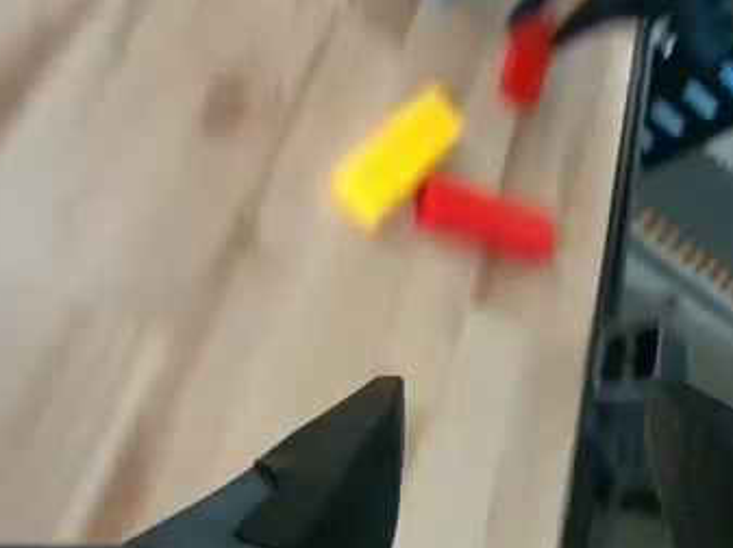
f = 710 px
Operator: Would the centre of the photo get closer to the red block seen at [505, 227] if the red block seen at [505, 227] were nudged slightly rightward?
Robot: no
Operator: Turning the picture 90 degrees clockwise into portrait, which half would hold the red block seen at [505, 227], the top or bottom?
Robot: bottom
